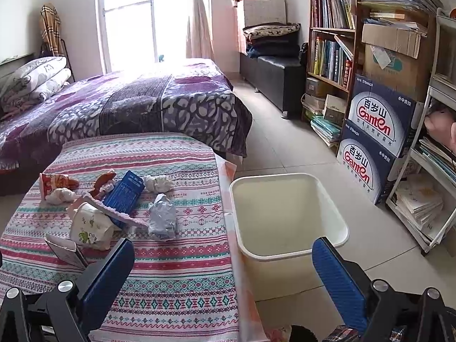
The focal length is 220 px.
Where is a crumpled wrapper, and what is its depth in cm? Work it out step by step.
Location: (163, 217)
Endpoints: (148, 217), (176, 217)
Apparent size = 176 - 148 = 28 px
True size ≈ 5.0 cm
Depth = focal length * true size / apparent size = 220 * 5.0 / 28 = 39.3 cm
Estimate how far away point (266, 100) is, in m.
1.826
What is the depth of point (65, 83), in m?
1.686
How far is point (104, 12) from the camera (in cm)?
187.0
